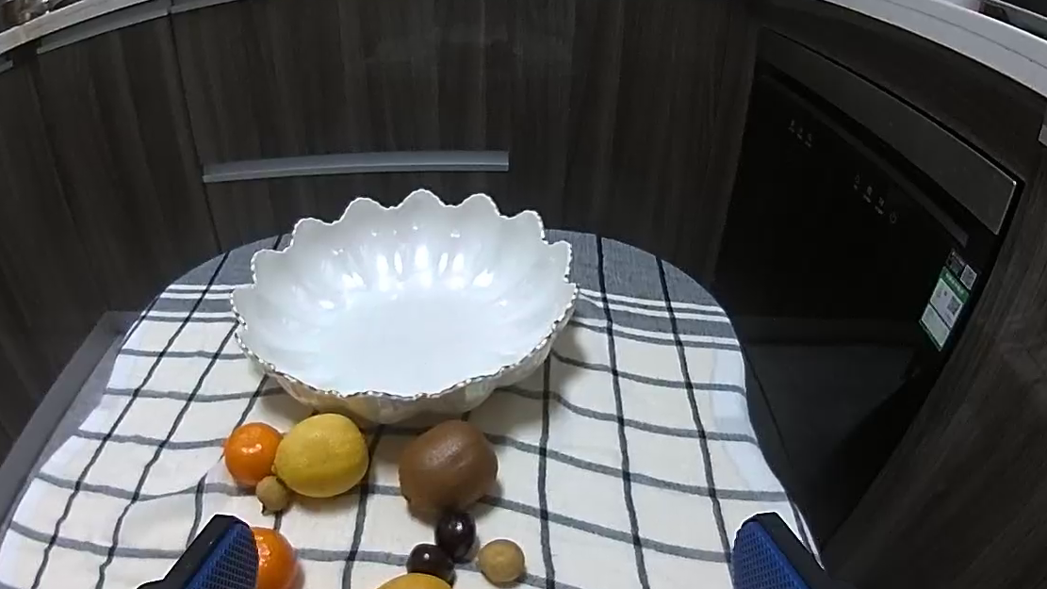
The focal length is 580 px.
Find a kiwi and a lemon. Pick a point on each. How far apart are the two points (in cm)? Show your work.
Kiwi: pixel (446, 472), depth: about 34.6 cm
Lemon: pixel (320, 459), depth: about 34.9 cm
Difference in the image plane: about 8.0 cm
Depth difference = 34.9 - 34.6 = 0.3 cm
Straight-line distance = sqrt(difference in the image plane^2 + depth difference^2) = sqrt(8.0^2 + 0.3^2) = 8.0 cm
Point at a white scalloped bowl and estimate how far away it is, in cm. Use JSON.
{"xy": [388, 315], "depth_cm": 52.4}
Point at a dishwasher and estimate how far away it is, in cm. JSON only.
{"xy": [864, 220], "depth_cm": 54.0}
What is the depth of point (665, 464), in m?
0.398
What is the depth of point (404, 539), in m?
0.354
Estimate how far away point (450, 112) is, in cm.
92.0
